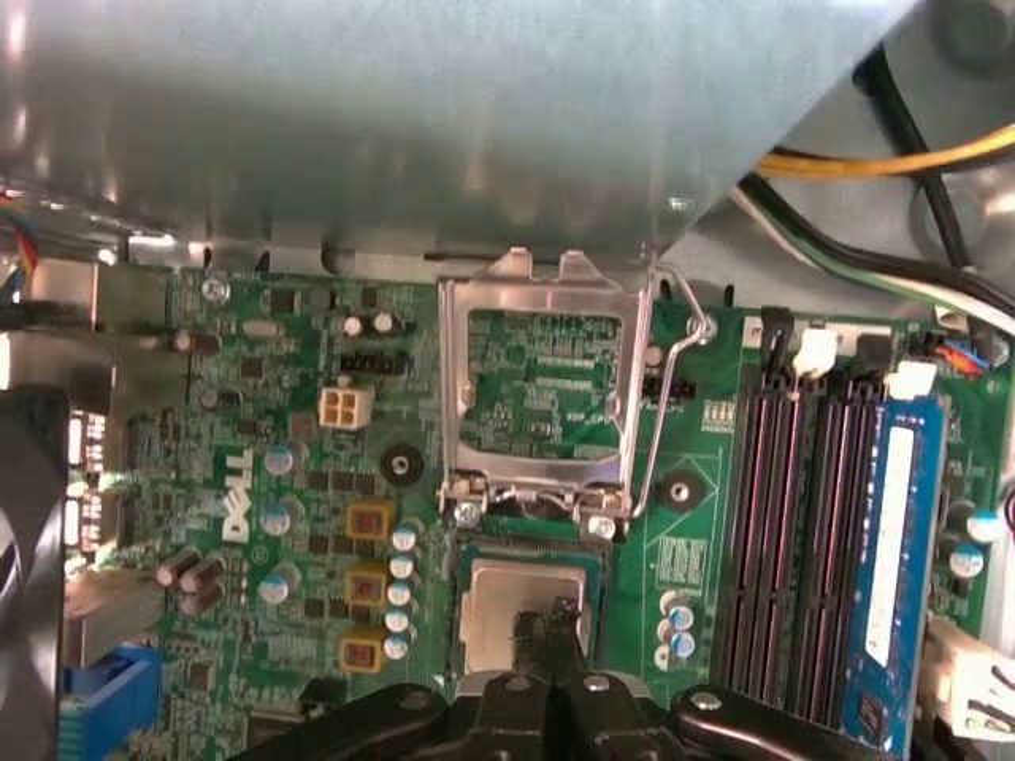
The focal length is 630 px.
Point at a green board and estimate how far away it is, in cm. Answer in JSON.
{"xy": [241, 661], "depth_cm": 17.9}
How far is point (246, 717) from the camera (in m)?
0.178
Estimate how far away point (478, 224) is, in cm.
13.0
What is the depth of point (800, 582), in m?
0.163
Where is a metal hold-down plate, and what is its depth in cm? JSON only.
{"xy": [587, 487], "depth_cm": 16.3}
